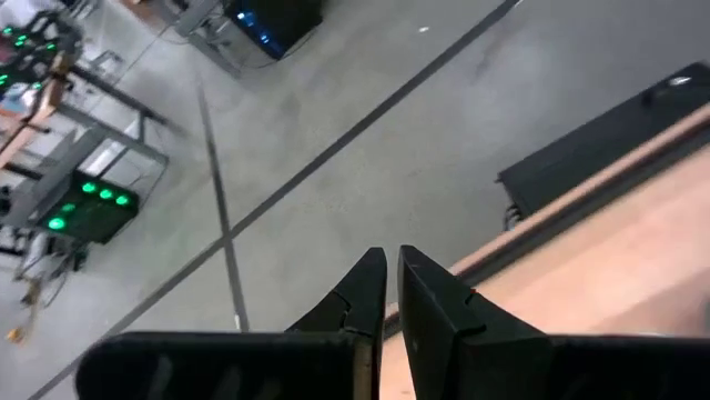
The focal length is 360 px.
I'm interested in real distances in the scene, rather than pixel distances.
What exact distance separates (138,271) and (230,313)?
1.11 meters

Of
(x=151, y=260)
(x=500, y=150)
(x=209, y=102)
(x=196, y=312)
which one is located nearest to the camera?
(x=500, y=150)

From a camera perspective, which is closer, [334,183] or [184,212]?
[334,183]

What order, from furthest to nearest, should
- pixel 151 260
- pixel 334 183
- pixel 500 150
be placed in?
pixel 151 260 → pixel 334 183 → pixel 500 150

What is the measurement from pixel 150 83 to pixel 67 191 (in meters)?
1.74

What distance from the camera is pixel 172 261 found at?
2.37m

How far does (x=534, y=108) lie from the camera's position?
1.44 m

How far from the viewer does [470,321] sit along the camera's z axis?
0.06 m

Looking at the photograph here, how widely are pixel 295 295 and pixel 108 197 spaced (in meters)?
1.99

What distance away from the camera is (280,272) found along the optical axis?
181.3 cm

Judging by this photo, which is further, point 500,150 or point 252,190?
point 252,190

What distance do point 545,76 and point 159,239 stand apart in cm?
258.5

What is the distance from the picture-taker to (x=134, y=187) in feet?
10.17

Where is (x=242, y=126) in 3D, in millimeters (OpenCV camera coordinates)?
(-835, -557, 2579)

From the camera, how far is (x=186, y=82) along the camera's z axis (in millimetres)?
3372

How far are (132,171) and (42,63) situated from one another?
96.5 cm

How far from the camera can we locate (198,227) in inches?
93.17

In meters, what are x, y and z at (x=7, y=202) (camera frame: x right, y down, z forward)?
(-2.858, -0.006, 2.893)

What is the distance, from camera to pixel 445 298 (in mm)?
73

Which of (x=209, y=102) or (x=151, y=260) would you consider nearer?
(x=151, y=260)

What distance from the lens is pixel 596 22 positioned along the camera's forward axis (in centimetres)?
144.2

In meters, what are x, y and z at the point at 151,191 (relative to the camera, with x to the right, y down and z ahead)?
(-1.687, -0.097, 2.907)

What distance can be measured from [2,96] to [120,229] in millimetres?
1204
